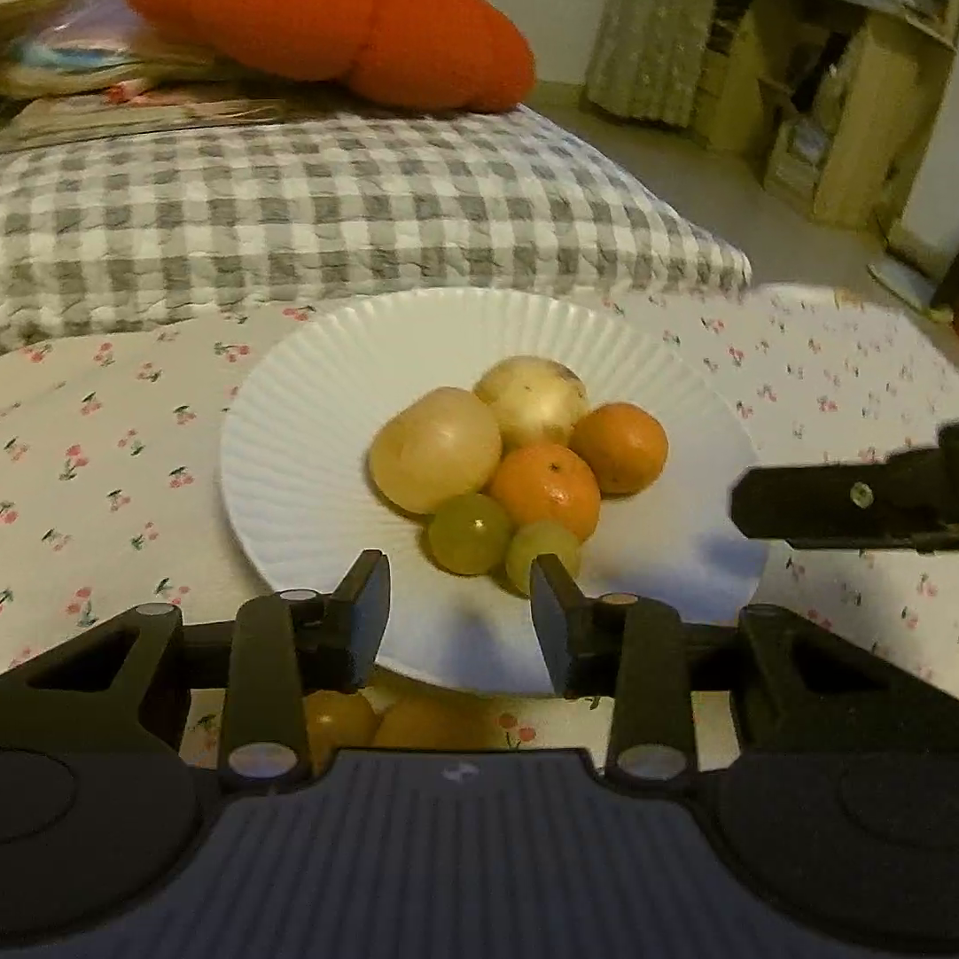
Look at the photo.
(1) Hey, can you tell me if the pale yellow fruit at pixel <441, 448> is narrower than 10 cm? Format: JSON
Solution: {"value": true}
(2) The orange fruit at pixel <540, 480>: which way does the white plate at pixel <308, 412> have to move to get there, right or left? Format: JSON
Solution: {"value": "right"}
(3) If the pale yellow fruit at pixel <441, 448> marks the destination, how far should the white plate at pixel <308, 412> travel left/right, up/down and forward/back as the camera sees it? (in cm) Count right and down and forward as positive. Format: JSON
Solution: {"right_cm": 5.4, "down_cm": 1.3, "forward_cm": -2.9}
